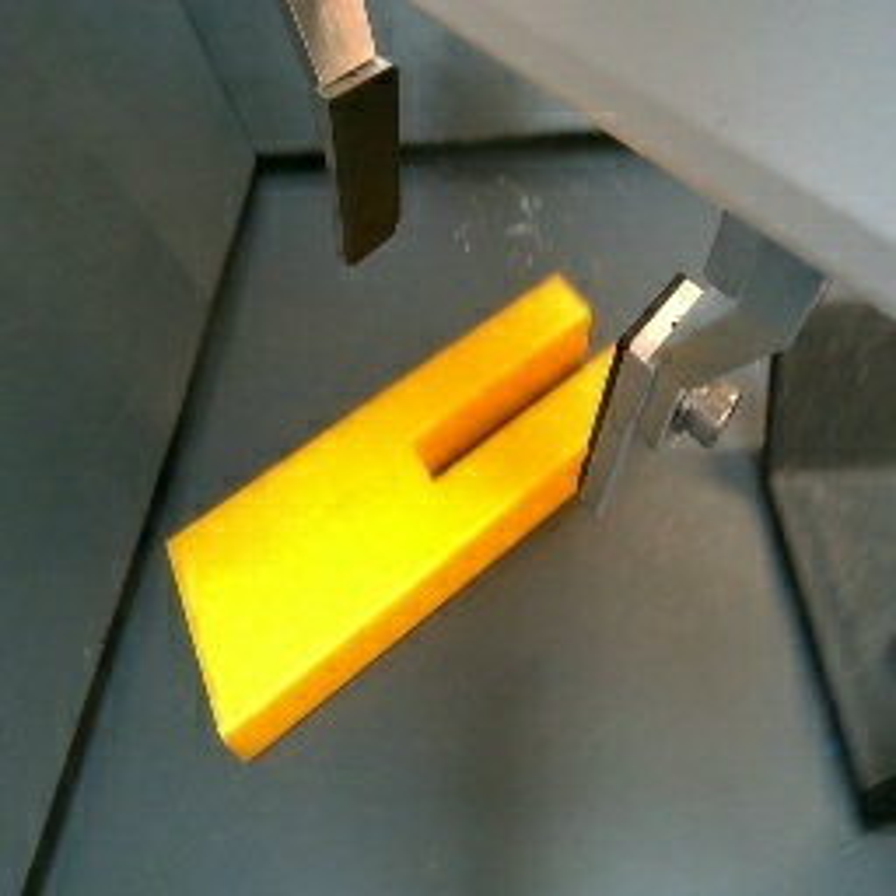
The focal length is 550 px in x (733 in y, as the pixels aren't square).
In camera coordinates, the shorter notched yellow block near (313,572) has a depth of 155 mm.
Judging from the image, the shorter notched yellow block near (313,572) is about 149 mm long.
